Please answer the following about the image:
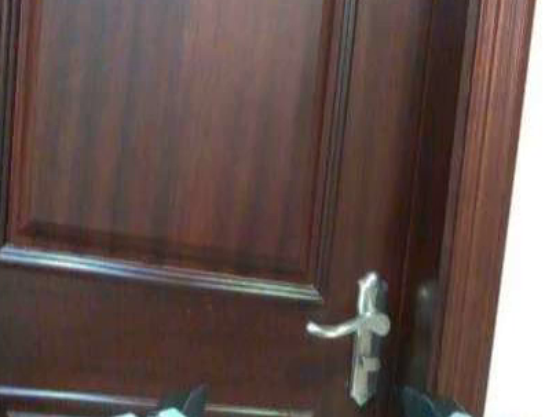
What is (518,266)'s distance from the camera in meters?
0.58

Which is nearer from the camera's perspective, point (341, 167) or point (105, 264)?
point (105, 264)

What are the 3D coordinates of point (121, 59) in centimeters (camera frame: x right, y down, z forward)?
(-20.1, -14.3, 59.3)

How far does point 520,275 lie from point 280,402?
0.35 meters

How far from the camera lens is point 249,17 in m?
0.62

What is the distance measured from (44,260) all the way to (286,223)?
0.32 meters

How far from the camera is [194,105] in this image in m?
0.61

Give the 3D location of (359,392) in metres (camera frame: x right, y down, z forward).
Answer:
(0.119, 0.200, 0.633)

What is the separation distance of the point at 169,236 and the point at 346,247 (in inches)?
9.69

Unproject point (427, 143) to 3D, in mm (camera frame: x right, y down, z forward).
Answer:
(207, -66, 622)

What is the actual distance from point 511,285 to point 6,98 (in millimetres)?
669

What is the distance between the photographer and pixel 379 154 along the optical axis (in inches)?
25.45

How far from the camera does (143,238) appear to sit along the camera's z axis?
601 mm

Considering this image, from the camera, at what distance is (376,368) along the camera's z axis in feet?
2.07

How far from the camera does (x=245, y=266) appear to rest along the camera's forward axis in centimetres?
62.2

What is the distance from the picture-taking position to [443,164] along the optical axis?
0.59 m

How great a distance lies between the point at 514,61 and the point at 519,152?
0.09 m

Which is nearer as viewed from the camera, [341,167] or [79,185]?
[79,185]

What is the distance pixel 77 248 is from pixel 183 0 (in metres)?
0.28

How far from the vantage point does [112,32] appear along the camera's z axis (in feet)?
1.94
